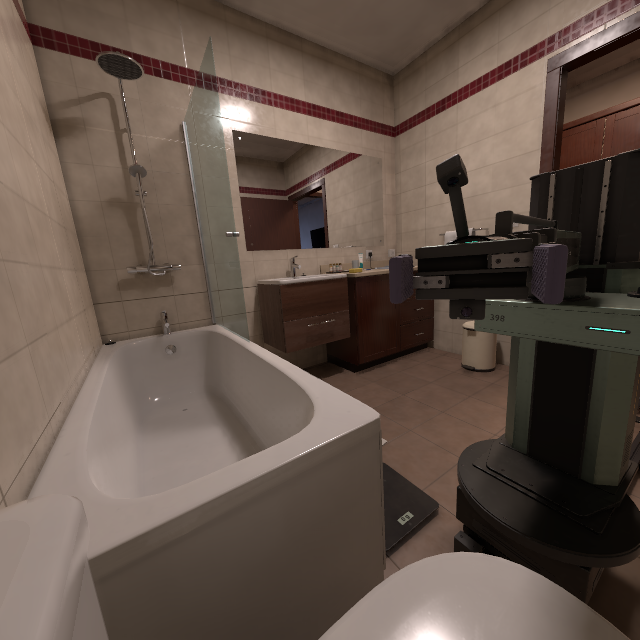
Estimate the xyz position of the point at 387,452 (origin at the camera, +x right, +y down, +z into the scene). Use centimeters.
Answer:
(33.5, 65.8, 138.5)

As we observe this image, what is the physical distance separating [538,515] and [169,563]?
889 millimetres

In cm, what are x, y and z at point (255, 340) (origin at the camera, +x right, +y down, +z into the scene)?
(-53.3, 16.9, 230.4)

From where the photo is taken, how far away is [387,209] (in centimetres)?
292.5

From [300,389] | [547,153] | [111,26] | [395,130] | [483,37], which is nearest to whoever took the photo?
[300,389]

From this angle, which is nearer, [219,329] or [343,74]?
[219,329]

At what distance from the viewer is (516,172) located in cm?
204.0

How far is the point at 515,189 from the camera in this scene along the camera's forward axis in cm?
206.2

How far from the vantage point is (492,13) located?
2.000 m

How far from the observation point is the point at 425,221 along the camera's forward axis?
272.2 cm

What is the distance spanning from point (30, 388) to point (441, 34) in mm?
3405

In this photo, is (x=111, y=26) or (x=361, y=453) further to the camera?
(x=111, y=26)

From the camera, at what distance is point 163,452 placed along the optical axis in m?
1.314

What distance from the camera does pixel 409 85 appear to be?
262.4 centimetres

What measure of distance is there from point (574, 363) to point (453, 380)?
1398 millimetres

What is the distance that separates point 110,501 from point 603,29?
3005mm

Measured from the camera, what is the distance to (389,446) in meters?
1.428

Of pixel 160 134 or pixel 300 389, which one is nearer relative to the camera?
pixel 300 389

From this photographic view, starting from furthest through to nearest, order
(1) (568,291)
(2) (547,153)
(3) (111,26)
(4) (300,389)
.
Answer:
1. (2) (547,153)
2. (3) (111,26)
3. (4) (300,389)
4. (1) (568,291)

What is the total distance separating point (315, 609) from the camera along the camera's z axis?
671 millimetres

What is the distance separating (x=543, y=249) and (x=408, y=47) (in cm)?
322.6

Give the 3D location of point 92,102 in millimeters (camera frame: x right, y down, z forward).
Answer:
(-1295, -1238, 1587)

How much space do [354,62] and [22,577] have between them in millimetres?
3408
